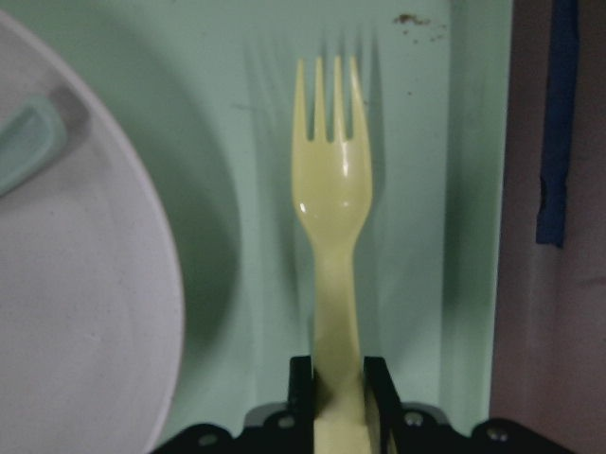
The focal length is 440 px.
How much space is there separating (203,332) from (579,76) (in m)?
0.159

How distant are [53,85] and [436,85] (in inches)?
4.70

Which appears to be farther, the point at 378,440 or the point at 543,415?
the point at 543,415

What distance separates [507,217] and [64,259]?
6.15 inches

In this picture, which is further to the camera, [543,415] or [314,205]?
[543,415]

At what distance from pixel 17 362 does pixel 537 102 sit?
20.6cm

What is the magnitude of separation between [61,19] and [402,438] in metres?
0.157

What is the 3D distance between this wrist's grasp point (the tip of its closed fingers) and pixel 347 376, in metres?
0.017

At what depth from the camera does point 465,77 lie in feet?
0.474

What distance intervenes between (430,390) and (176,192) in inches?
4.74

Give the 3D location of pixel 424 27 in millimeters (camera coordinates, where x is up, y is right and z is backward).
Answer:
(64, 38, -142)

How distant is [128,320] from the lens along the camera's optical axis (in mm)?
157

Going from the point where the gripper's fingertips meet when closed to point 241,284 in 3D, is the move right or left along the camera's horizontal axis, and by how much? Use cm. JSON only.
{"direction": "left", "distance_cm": 3.5}

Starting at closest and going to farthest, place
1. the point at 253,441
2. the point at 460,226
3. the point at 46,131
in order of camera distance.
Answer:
the point at 253,441 → the point at 46,131 → the point at 460,226

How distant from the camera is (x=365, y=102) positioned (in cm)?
14.6

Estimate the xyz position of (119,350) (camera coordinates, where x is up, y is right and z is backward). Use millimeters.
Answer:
(-46, -69, -159)

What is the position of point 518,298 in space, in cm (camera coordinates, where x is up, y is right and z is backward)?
(-2.8, 7.8, -16.3)

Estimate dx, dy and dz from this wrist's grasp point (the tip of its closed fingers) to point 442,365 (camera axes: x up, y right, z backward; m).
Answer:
(0.006, 0.040, -0.007)

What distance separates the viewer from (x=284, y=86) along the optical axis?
5.69 inches

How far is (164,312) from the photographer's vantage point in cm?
15.1

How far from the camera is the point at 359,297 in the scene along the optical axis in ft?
0.525

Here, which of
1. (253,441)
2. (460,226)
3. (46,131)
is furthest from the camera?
(460,226)

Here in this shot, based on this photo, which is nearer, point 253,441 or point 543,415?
point 253,441

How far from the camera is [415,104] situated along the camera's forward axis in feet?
0.481

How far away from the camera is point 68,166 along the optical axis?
14.3 cm

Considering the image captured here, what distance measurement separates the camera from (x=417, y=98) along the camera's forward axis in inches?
5.76
